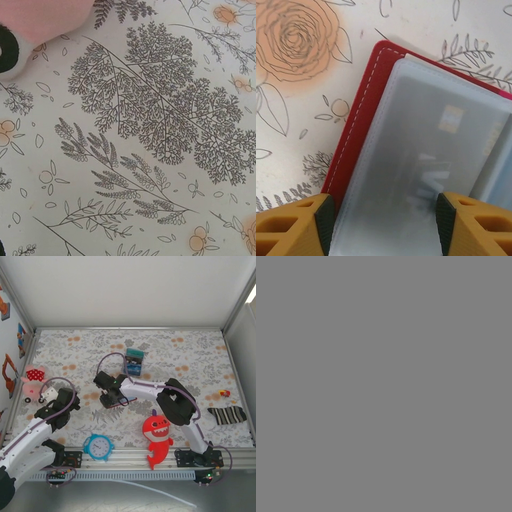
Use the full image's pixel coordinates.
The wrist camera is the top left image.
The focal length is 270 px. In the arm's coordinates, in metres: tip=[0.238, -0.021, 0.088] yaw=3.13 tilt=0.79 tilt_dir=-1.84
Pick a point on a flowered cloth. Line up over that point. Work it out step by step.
Flowered cloth: at (152, 120)
Where the gripper would land: (103, 245)
Offset right in the picture ≈ 0.034 m
Offset up in the picture ≈ 0.084 m
Picture right, in the arm's axes = (cos(yaw), sin(yaw)) = (cos(3.13), sin(3.13)) = (-1.000, 0.012)
Picture up, in the arm's axes = (-sin(yaw), cos(yaw)) = (-0.012, -1.000)
Move = offset right × picture right + offset up × picture up = 0.034 × (-1.000, 0.012) + 0.084 × (-0.012, -1.000) = (-0.035, -0.084) m
Goal = tip + move = (0.238, -0.021) + (-0.035, -0.084) = (0.203, -0.105) m
Distance to move = √((-0.035)² + (-0.084)²) = 0.091 m
Lined up before the move (within 0.02 m)? 0.091 ≥ 0.02, so no
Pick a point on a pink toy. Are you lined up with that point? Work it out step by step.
Pink toy: at (14, 10)
Where the gripper would land: (103, 245)
Offset right in the picture ≈ -0.056 m
Offset up in the picture ≈ 0.120 m
Picture right, in the arm's axes = (cos(yaw), sin(yaw)) = (cos(3.13), sin(3.13)) = (-1.000, 0.012)
Picture up, in the arm's axes = (-sin(yaw), cos(yaw)) = (-0.012, -1.000)
Move = offset right × picture right + offset up × picture up = -0.056 × (-1.000, 0.012) + 0.120 × (-0.012, -1.000) = (0.055, -0.121) m
Goal = tip + move = (0.238, -0.021) + (0.055, -0.121) = (0.293, -0.142) m
Distance to move = √(0.055² + (-0.121)²) = 0.133 m
Lined up (within 0.02 m)? 0.133 ≥ 0.02, so no
